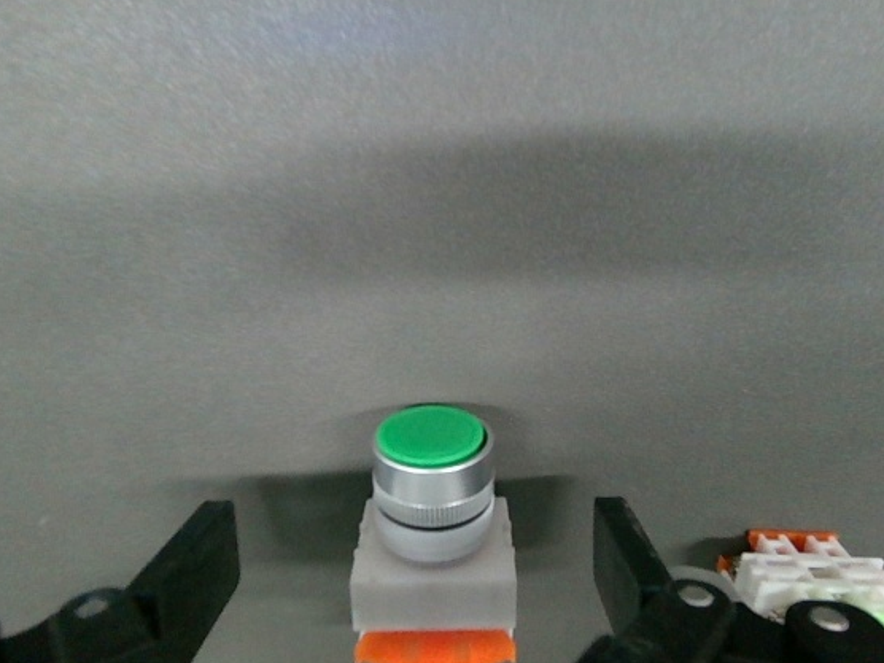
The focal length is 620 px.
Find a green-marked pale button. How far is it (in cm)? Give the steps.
Pixel: (422, 436)
Edges: (377, 437), (485, 437)
Apparent size = 485 − 377 = 108 px
Actual size ≈ 2.4 cm
Depth = focal length × actual size / apparent size = 620 × 2.4 / 108 = 13.8 cm
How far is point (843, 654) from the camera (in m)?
0.089
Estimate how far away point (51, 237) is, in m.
0.137
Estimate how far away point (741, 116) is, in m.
0.130
